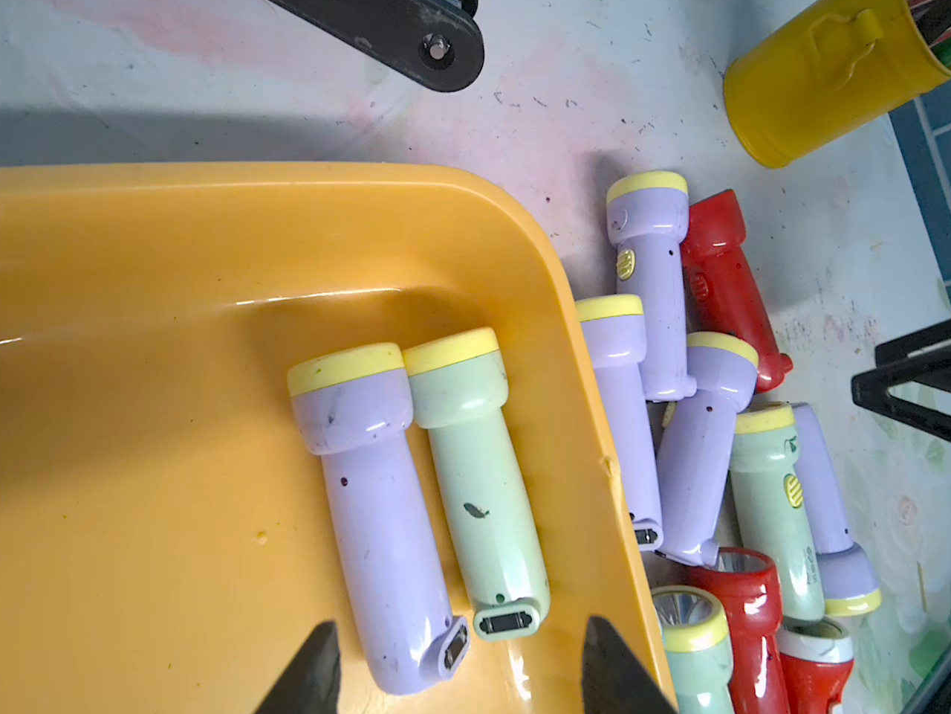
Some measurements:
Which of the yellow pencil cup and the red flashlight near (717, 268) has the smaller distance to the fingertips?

red flashlight

